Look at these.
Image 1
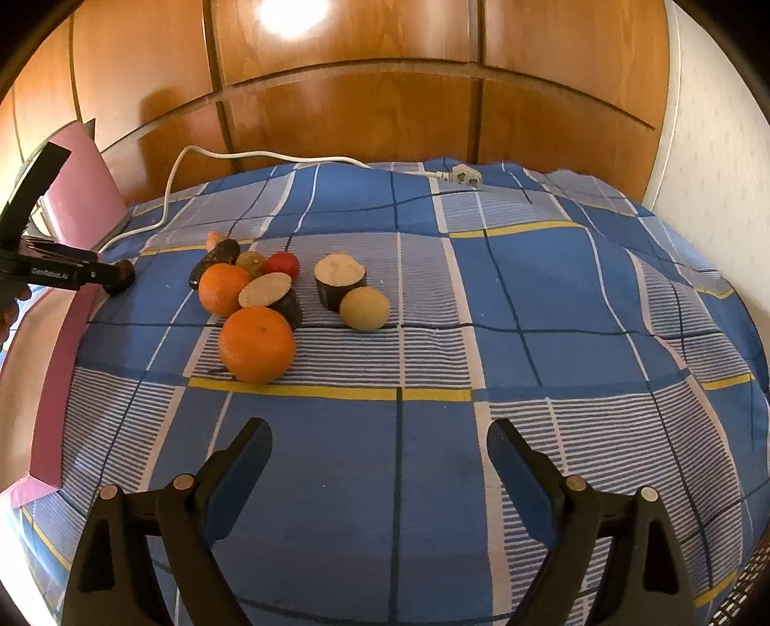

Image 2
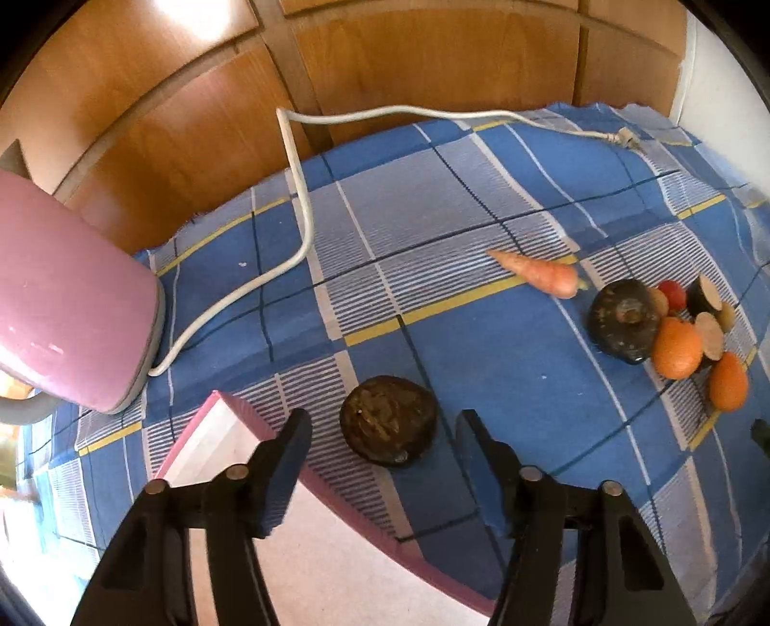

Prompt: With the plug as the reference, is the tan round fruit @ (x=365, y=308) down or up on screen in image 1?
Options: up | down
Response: down

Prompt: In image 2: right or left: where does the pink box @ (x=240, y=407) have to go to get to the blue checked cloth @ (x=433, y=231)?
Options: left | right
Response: right

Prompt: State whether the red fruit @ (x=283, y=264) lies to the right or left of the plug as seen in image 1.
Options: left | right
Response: left

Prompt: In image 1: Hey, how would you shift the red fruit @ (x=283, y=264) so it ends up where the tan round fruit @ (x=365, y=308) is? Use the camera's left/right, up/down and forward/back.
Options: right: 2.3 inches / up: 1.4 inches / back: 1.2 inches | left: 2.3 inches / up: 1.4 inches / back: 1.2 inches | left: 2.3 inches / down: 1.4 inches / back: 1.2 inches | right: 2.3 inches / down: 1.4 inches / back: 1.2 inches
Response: right: 2.3 inches / down: 1.4 inches / back: 1.2 inches

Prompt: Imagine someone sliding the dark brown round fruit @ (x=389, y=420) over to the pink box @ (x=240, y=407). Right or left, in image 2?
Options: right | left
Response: left

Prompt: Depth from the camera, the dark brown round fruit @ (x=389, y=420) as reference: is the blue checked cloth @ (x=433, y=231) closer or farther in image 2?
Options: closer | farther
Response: farther

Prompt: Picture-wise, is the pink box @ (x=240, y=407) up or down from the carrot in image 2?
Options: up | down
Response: down

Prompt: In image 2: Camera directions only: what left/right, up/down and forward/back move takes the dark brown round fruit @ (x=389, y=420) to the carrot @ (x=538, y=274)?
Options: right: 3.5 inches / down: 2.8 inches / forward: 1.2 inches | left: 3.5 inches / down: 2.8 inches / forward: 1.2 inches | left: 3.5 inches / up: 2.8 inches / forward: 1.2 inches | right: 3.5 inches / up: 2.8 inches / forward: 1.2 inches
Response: right: 3.5 inches / up: 2.8 inches / forward: 1.2 inches

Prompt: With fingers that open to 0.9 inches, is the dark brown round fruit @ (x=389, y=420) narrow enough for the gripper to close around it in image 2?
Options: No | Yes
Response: No

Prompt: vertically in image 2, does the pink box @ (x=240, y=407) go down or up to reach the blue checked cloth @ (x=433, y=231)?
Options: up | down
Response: up

